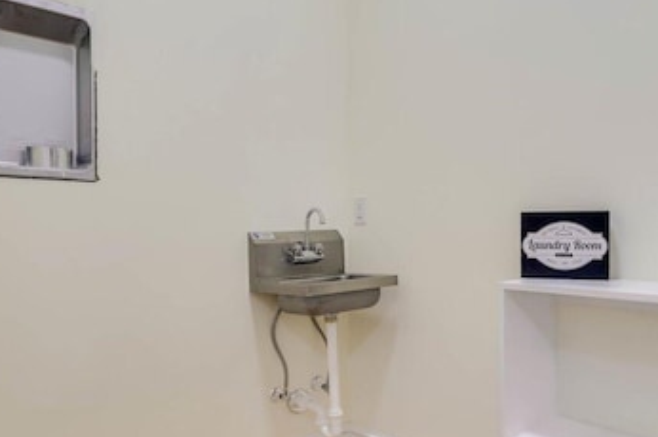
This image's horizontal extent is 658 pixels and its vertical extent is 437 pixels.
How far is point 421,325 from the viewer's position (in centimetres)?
208

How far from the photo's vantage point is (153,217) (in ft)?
6.42

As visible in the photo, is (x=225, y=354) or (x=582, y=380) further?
(x=225, y=354)

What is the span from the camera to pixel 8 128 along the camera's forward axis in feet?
5.74

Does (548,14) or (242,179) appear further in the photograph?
(242,179)

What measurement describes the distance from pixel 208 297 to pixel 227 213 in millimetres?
315

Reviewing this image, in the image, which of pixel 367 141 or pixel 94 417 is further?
pixel 367 141

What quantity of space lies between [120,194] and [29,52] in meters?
0.47

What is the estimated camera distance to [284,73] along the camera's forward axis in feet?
7.42

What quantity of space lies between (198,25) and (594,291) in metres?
1.63

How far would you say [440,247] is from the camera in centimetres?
200

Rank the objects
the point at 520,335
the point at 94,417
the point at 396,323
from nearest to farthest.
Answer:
the point at 520,335
the point at 94,417
the point at 396,323

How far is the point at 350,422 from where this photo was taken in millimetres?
2406

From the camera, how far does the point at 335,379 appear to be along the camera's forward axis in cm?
212

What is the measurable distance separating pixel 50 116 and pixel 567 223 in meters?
1.58

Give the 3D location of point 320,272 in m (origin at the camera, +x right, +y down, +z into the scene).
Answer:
(-0.02, 0.23, 2.28)

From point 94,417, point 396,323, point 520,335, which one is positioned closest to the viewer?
point 520,335

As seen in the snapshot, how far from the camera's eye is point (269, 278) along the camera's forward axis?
212 cm

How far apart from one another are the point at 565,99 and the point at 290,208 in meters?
1.16

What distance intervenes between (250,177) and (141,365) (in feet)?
2.51

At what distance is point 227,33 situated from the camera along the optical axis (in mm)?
2123

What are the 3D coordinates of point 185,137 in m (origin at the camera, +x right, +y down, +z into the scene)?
(-0.48, -0.28, 2.02)

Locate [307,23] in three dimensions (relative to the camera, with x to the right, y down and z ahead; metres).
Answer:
(-0.07, -0.80, 2.32)
